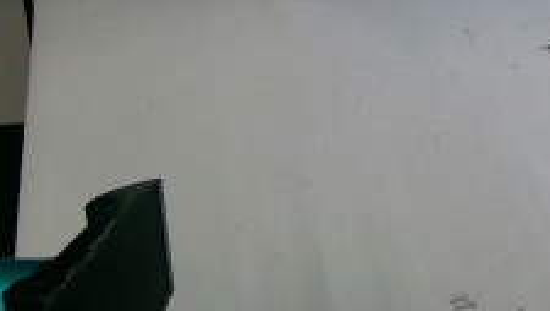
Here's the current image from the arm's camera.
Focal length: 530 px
How far away does the spot at x=238, y=299 sit from the point where this was shot? Use millimeters. Answer: 198 millimeters
From where the camera is, is the spot at x=543, y=297 the more distant one compared to the spot at x=389, y=59? Write 1 for yes and 0 for no. Answer: 0
I want the one farther from the camera, the spot at x=297, y=275 or the spot at x=138, y=18. Answer: the spot at x=138, y=18
The spot at x=414, y=72 — depth? Use millimeters. Answer: 254 millimeters
